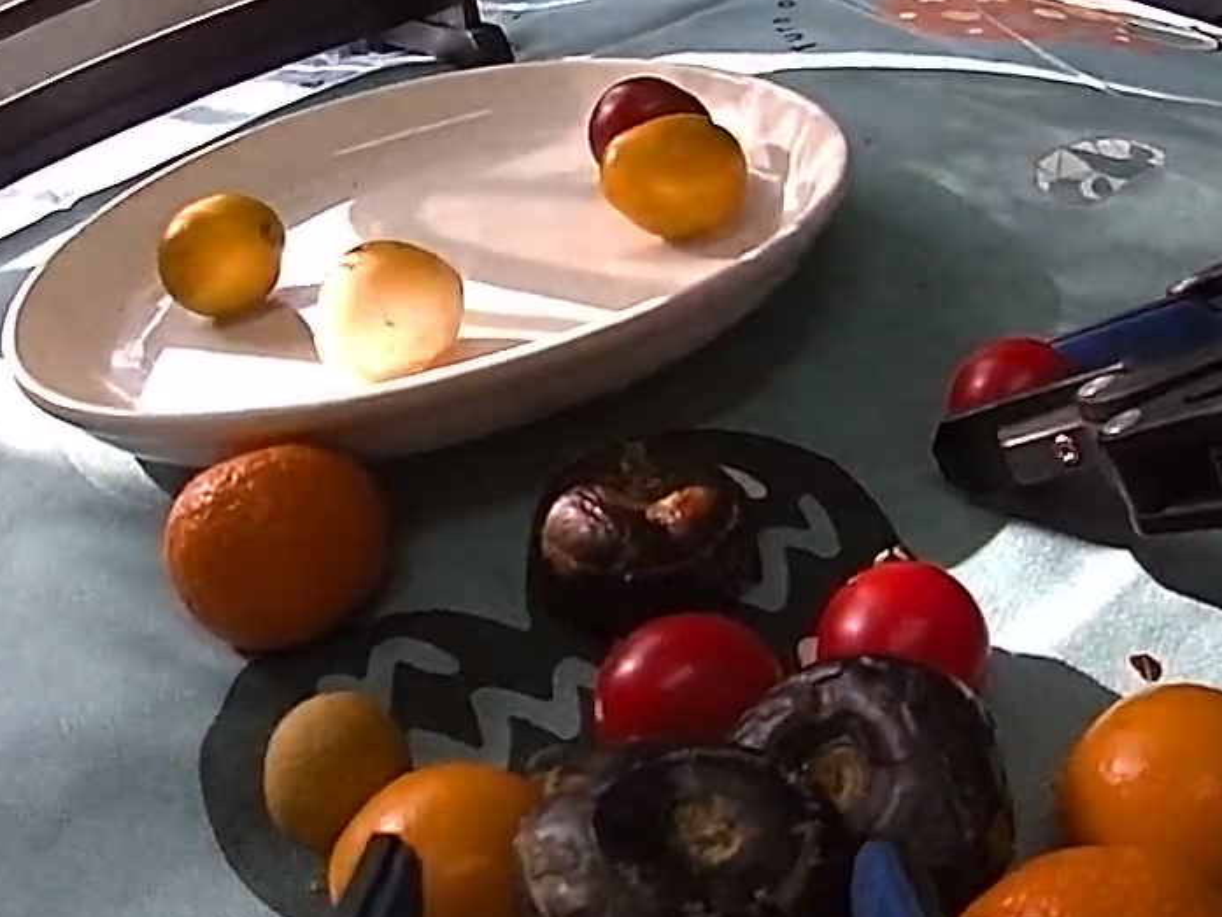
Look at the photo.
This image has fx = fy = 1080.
- With the gripper opened to 7 centimetres, will the yellow speckled fruit located at (677,174) fit between the fingers? (yes/no)
- Yes.
- Tell me which of the white plate and the yellow speckled fruit located at (677,174) is more distant from the lens.
- The white plate.
